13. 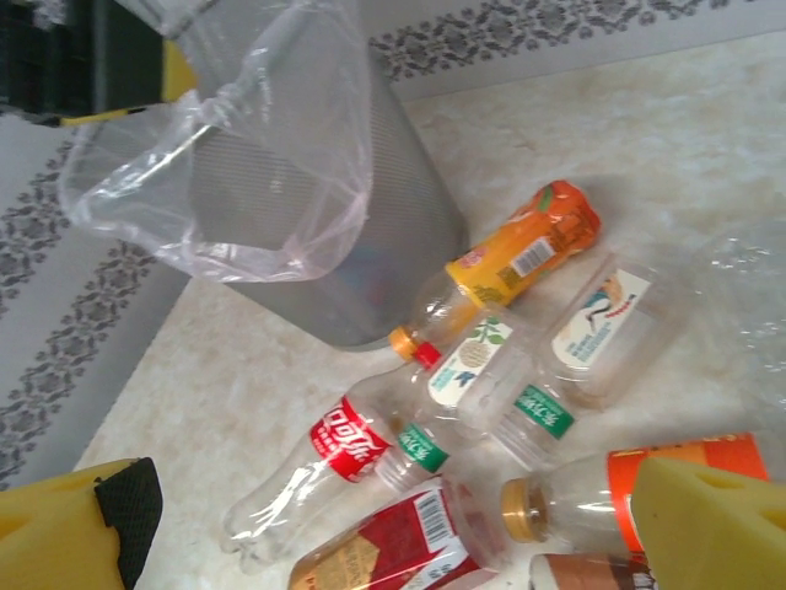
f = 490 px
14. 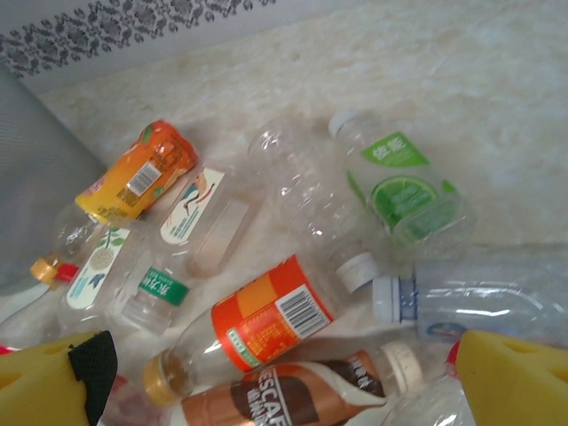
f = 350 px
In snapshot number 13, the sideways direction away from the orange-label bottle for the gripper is left.
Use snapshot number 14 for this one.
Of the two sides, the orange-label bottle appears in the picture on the left.
